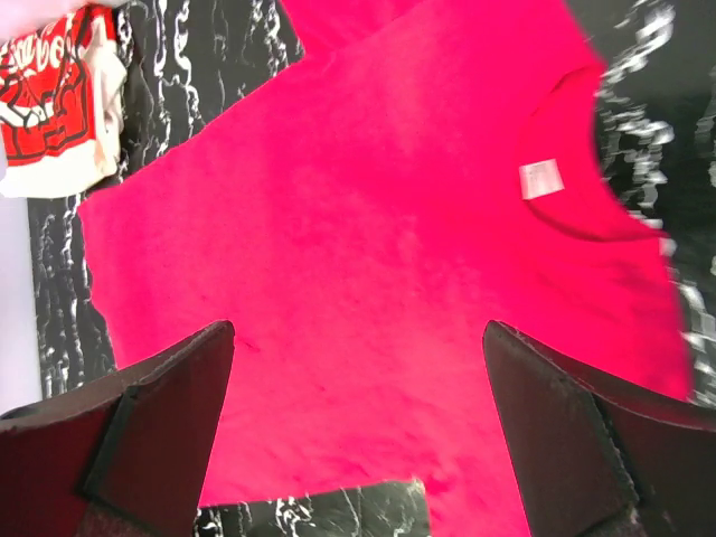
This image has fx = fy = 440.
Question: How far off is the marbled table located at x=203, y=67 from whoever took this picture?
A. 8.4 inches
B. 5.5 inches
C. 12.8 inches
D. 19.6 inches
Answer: D.

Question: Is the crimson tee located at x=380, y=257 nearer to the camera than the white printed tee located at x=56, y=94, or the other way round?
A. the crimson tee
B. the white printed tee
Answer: A.

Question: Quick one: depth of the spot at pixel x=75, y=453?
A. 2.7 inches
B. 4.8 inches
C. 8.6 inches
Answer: A.

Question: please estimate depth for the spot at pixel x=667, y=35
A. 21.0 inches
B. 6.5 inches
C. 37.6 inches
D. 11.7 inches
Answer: D.

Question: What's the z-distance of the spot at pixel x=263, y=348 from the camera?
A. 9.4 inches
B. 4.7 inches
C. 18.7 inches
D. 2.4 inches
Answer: C.

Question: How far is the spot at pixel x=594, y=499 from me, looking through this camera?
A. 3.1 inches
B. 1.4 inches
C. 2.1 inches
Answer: A.

